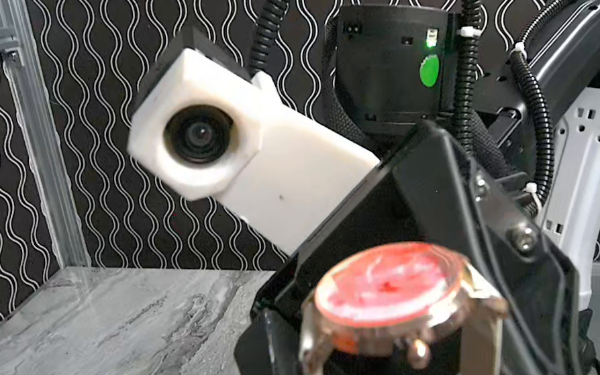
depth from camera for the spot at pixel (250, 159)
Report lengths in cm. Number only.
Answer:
15.1
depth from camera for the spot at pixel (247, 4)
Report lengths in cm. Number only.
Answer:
69.7
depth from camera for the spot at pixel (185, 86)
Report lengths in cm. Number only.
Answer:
13.1
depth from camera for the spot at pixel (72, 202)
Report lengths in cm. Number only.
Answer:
91.0
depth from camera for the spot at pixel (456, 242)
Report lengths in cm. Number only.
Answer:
11.5
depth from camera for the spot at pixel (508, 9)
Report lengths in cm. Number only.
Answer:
62.8
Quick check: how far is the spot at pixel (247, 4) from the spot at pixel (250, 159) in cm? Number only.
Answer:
60.7
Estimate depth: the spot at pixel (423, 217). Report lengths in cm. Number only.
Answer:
12.6
